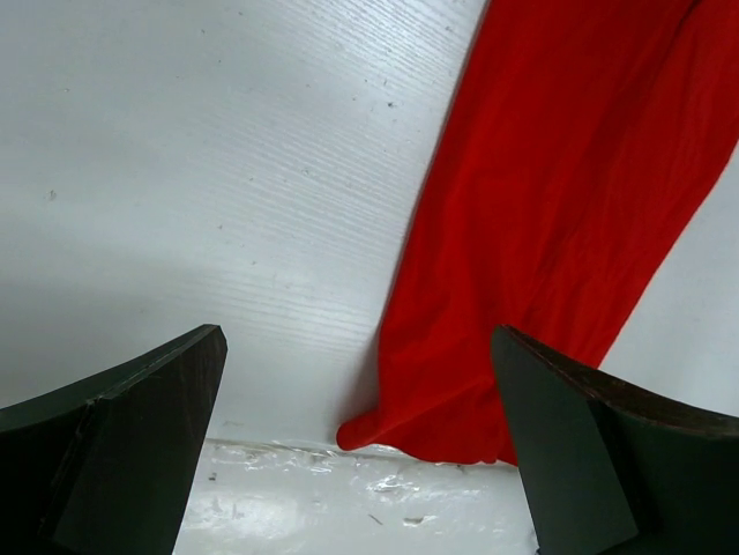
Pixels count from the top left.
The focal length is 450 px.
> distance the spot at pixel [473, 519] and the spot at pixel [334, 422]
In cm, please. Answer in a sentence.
The 3D distance between the spot at pixel [473, 519] and the spot at pixel [334, 422] comes to 18.4 cm.
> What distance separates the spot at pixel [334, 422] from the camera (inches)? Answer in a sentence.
The depth of the spot at pixel [334, 422] is 11.7 in.
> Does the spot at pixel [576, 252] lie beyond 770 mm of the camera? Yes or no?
no
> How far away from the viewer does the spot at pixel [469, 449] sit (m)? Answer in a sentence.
In camera coordinates, the spot at pixel [469, 449] has a depth of 0.344 m.
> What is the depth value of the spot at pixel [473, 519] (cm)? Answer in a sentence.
The spot at pixel [473, 519] lies at roughly 38.9 cm from the camera.
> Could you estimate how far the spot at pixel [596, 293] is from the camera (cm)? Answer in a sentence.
Seen from the camera, the spot at pixel [596, 293] lies at a depth of 34.2 cm.
